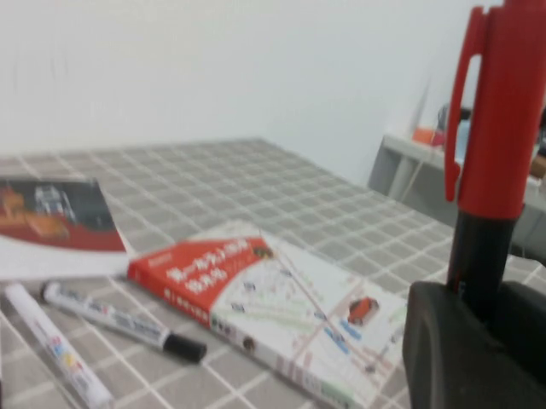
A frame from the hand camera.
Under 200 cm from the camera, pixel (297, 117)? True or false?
true
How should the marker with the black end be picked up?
Grip it across the middle of its barrel, since it is round and could roll.
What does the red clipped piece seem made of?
Smooth, hard plastic
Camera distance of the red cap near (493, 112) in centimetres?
9.3 cm
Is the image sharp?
No, the whole picture looks soft and somewhat blurry.
